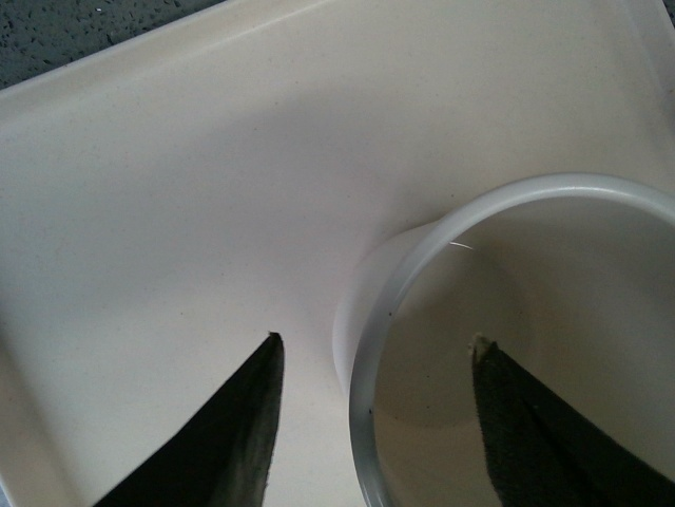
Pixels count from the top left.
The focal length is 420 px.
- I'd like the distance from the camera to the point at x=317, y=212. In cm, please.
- Depth: 17 centimetres.
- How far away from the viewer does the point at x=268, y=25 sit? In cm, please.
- It's about 17 centimetres away.
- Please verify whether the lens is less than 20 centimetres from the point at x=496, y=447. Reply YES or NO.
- YES.
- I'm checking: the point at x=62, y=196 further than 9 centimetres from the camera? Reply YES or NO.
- YES.
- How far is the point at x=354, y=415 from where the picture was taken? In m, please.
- That's 0.08 metres.
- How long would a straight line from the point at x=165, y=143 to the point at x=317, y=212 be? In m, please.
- That's roughly 0.07 metres.
